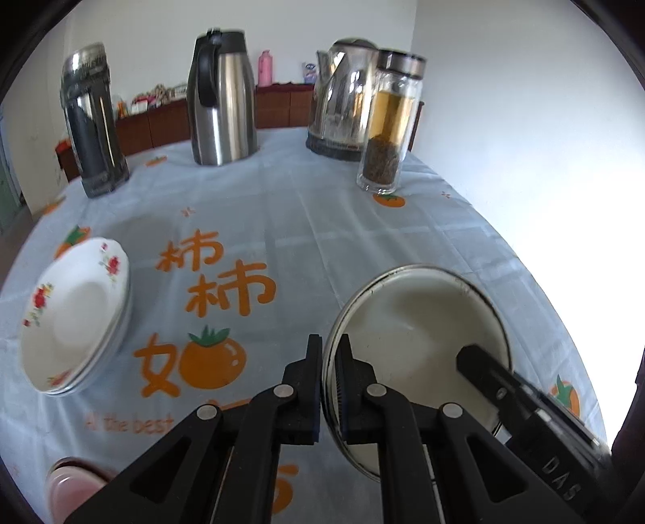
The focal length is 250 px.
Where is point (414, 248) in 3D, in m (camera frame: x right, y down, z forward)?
(0.104, -0.035, 0.276)

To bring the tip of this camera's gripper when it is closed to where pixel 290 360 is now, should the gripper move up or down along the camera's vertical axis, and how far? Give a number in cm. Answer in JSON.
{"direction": "down", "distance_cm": 2.8}

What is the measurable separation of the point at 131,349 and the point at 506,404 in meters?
0.27

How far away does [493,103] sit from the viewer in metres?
1.07

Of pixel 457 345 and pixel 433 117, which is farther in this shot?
pixel 433 117

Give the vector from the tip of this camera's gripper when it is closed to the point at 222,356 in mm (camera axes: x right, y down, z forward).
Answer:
(-79, 26, 44)

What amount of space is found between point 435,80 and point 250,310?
241.6 cm

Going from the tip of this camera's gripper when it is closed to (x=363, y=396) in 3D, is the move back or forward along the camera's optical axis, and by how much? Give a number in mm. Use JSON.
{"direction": "back", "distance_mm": 55}

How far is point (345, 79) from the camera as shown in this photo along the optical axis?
1.085 feet

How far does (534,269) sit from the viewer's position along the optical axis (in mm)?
1127

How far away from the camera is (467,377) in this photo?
11.2 cm

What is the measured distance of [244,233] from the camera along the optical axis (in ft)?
0.88

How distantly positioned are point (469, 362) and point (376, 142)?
30.6cm

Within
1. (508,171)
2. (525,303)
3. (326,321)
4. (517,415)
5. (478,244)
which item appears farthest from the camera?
(508,171)

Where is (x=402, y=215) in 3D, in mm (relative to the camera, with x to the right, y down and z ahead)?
(105, -84, 319)

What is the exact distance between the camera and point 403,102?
24.9 centimetres

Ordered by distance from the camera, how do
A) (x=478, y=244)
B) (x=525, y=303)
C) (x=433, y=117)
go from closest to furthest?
1. (x=525, y=303)
2. (x=478, y=244)
3. (x=433, y=117)

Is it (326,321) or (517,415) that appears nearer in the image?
(517,415)

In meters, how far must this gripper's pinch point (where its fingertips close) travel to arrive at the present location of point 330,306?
0.09

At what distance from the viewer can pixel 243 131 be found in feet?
1.20

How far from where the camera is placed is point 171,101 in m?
1.40

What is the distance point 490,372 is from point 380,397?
0.07 m

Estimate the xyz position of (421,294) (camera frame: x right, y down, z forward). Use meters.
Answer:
(0.051, 0.009, 0.123)

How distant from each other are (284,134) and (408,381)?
0.58 meters

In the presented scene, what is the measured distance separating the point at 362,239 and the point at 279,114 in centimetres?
195.0

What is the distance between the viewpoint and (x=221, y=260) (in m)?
0.24

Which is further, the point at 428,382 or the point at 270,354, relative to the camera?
the point at 270,354
